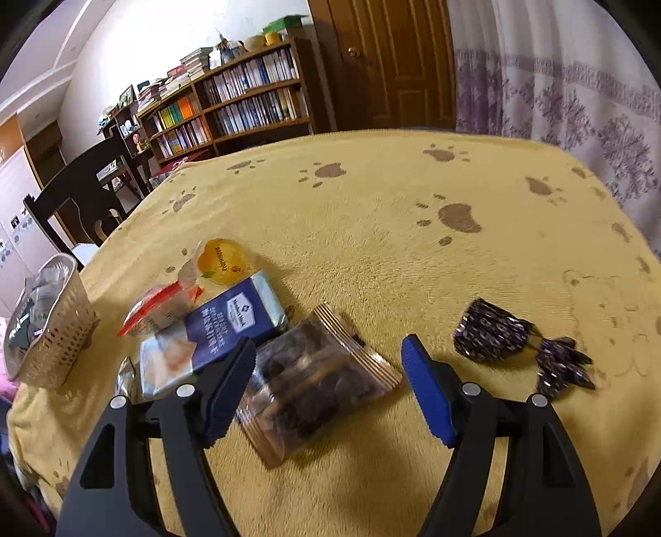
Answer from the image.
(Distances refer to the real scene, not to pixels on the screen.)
Euclidean the point at (470, 365)–the point at (130, 321)	20.6 centimeters
Euclidean the point at (304, 64)–the point at (273, 79)	21.7 centimeters
Euclidean the point at (259, 352)–the point at (505, 361)	13.9 centimeters
depth to the point at (130, 321)	12.6 centimeters
